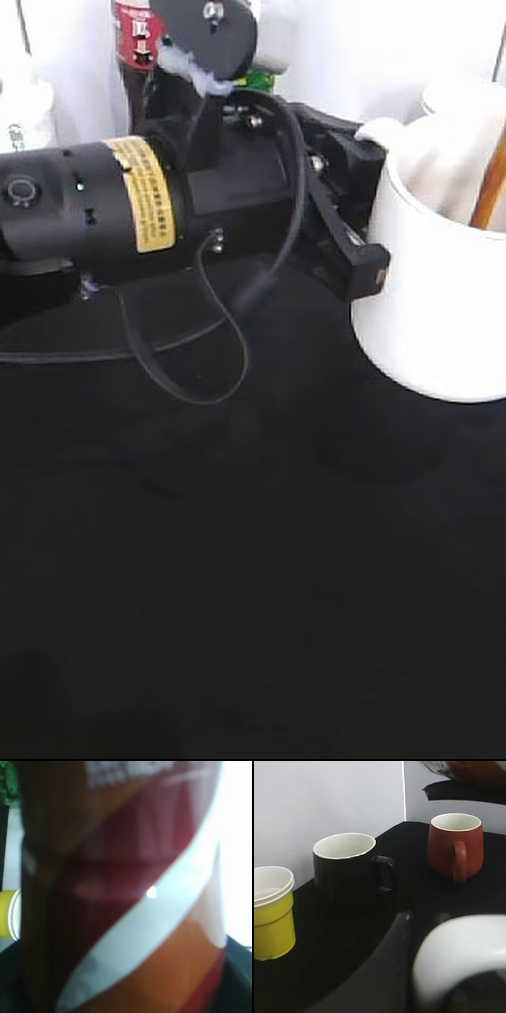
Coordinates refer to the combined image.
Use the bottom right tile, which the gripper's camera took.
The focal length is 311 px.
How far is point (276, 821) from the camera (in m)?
0.42
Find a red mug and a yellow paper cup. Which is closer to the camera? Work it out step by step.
Red mug: pixel (455, 843), depth ≈ 45.3 cm
Yellow paper cup: pixel (265, 912), depth ≈ 31.5 cm
Depths: 31.5 < 45.3
Answer: yellow paper cup
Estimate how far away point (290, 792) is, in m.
0.44
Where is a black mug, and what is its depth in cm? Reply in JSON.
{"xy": [349, 869], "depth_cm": 38.3}
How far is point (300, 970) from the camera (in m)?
0.33
